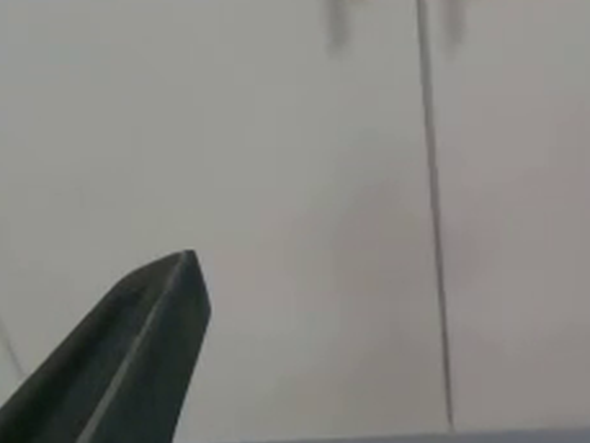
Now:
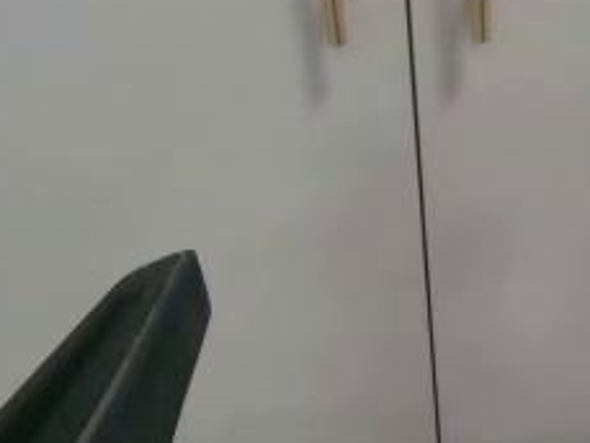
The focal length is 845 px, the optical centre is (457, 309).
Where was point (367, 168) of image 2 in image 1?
[382, 108]
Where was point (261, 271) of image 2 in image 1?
[289, 204]
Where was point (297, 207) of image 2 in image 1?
[322, 144]
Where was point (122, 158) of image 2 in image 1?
[171, 100]
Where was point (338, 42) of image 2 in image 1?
out of view
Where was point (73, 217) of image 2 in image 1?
[127, 155]
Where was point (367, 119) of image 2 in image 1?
[382, 64]
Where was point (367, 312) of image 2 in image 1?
[382, 242]
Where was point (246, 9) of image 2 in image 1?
out of view
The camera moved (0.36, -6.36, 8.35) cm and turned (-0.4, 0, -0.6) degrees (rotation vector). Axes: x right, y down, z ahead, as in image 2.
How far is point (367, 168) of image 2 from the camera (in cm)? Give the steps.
In image 1: (382, 108)
Lens distortion: small
Corrected for the turn = (382, 108) rotated by (0.4, 0, 0.6) degrees = (384, 101)
Disparity in y = 101 - 168 = -67 px
Pixels from centre = 101 - 309 = -208 px
Depth = (focal length * move down - pixels from centre * move ahead) / disparity = (845 * (-6.36) - (-208) * 8.35) / (-67) = (-5374.2 - (-1736.8)) / (-67) = -3637.4 / (-67) = 54.3 cm
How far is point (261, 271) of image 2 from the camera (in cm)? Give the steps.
In image 1: (289, 204)
Lens distortion: small
Corrected for the turn = (289, 204) rotated by (0.4, 0, 0.6) degrees = (290, 196)
Disparity in y = 196 - 271 = -75 px
Pixels from centre = 196 - 309 = -113 px
Depth = (focal length * move down - pixels from centre * move ahead) / disparity = (845 * (-6.36) - (-113) * 8.35) / (-75) = (-5374.2 - (-943.55)) / (-75) = -4430.65 / (-75) = 59.1 cm
